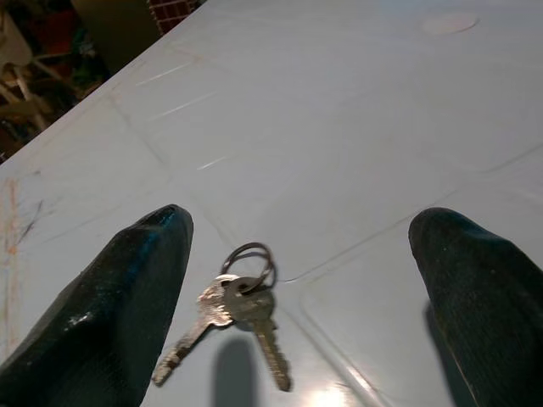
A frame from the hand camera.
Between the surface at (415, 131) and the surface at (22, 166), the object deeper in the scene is the surface at (22, 166).
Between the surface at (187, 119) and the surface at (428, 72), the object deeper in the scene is the surface at (187, 119).
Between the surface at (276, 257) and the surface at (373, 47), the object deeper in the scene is the surface at (373, 47).
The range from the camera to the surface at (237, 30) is 48 centimeters.
